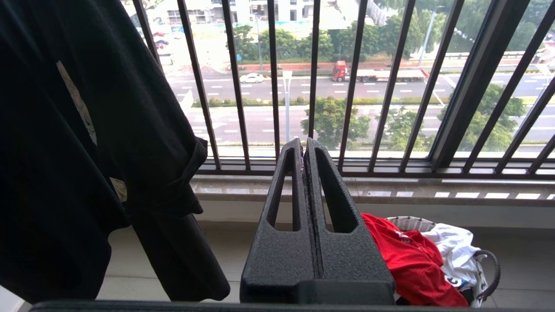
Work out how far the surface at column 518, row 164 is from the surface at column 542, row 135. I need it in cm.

Roughly 14.2 cm

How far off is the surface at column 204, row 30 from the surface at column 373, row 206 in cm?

Roughly 91.5 cm

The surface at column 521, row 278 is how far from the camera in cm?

Roughly 114.4 cm

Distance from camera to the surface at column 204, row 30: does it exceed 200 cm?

No

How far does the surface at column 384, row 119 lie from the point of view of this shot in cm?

Roughly 99.4 cm

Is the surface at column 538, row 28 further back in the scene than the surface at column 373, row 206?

No

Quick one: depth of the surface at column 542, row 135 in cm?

Roughly 104.7 cm

